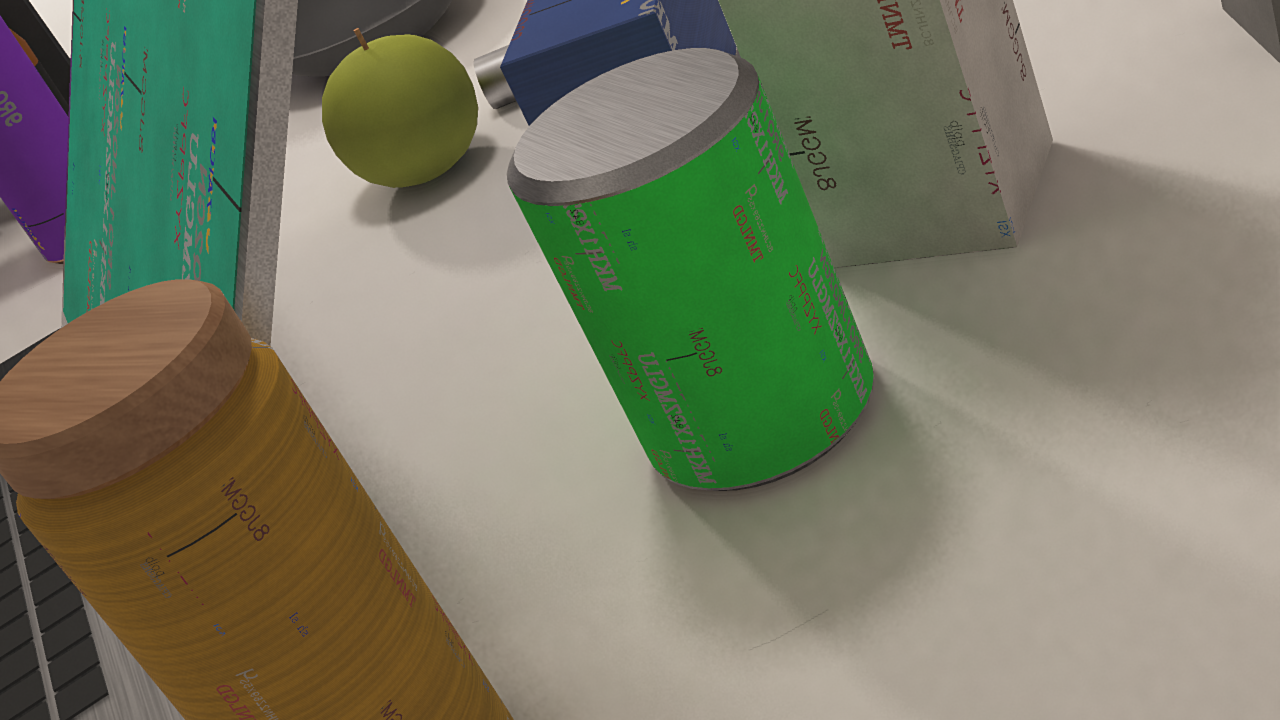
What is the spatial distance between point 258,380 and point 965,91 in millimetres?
241

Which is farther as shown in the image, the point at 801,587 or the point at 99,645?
the point at 99,645

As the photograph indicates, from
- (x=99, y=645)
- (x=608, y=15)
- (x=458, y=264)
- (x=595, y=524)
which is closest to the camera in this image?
(x=595, y=524)

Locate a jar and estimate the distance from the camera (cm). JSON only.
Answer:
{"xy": [222, 522], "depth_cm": 31.1}

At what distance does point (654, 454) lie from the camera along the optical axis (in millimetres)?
453

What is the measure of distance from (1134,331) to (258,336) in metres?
0.242

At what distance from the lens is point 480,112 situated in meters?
0.774

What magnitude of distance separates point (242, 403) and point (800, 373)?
168 millimetres

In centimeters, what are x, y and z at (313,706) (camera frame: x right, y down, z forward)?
(-7.1, 7.6, 33.5)

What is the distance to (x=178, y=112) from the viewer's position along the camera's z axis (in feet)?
1.536

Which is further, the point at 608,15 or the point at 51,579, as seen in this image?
the point at 608,15

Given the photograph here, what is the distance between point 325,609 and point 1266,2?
369mm

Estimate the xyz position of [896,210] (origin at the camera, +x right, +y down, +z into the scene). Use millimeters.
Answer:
(83, -49, 497)

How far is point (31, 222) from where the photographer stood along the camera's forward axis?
0.819m

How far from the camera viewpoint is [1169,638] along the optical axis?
0.344m

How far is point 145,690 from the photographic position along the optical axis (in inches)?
18.23

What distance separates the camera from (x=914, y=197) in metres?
0.492

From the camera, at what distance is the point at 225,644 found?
0.322 metres
